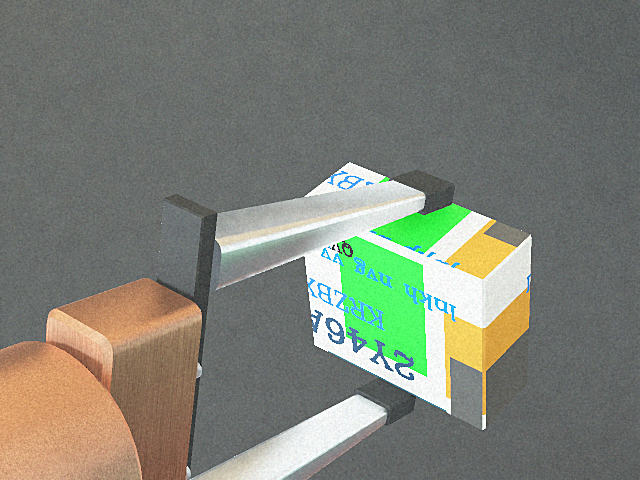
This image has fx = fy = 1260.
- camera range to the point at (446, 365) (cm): 44
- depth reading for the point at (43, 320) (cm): 154
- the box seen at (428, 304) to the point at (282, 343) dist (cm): 114
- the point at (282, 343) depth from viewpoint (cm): 156
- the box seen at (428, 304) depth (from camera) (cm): 43
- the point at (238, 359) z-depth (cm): 155
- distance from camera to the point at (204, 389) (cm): 154
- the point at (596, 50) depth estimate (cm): 168
